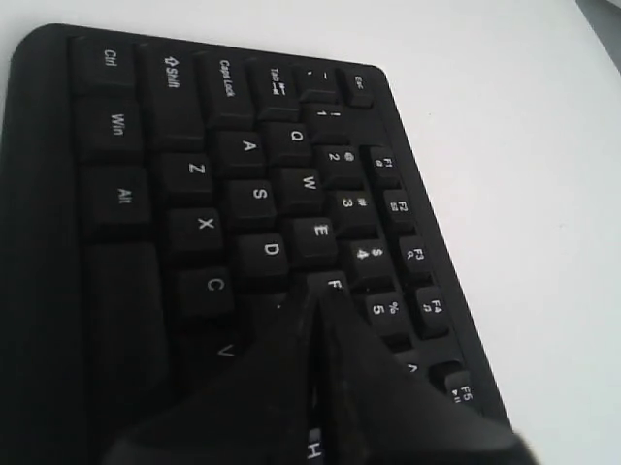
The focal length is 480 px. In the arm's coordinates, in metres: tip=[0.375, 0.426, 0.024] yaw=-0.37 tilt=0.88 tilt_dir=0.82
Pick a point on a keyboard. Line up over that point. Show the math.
Keyboard: at (194, 175)
Spot straight below the gripper: (287, 357)
Gap right in the image ≈ -0.032 m
Gap up in the image ≈ 0.052 m
Image right, in the arm's axes = (cos(yaw), sin(yaw)) = (cos(-0.37), sin(-0.37)) = (0.932, -0.362)
Image up, in the arm's axes = (-sin(yaw), cos(yaw)) = (0.362, 0.932)
Move = gap right × image right + gap up × image up = -0.032 × (0.932, -0.362) + 0.052 × (0.362, 0.932) = (-0.011, 0.060) m
New position = tip + move = (0.375, 0.426) + (-0.011, 0.060) = (0.364, 0.486) m
Length of the move = √((-0.011)² + 0.060²) = 0.061 m
Lined up to begin with (within 0.02 m)? 0.061 ≥ 0.02, so no
